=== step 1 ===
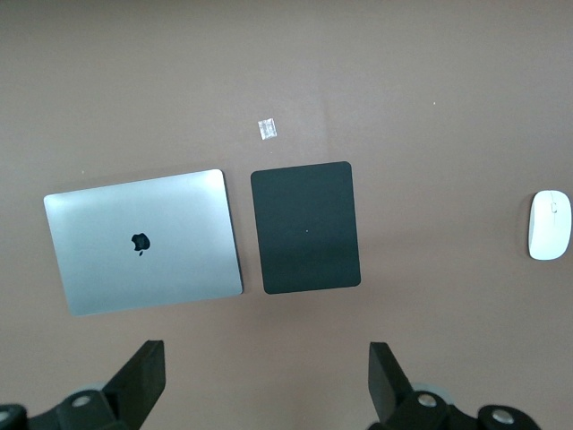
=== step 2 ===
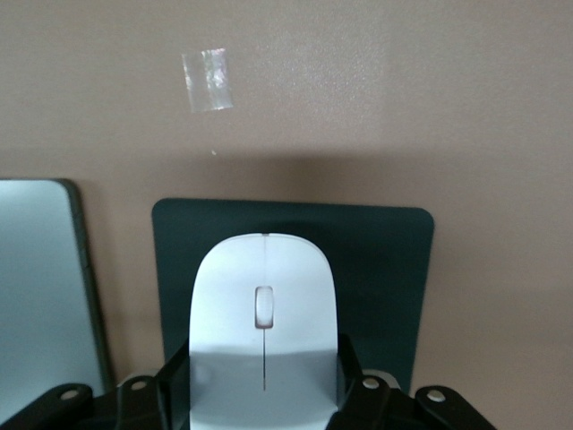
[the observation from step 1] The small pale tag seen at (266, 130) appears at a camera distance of 55 centimeters.
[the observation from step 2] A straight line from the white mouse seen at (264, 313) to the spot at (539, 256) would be 17 centimeters long.
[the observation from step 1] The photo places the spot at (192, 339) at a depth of 60 centimeters.
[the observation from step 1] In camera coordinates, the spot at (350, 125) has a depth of 55 centimeters.
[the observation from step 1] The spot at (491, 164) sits 55 centimeters from the camera.
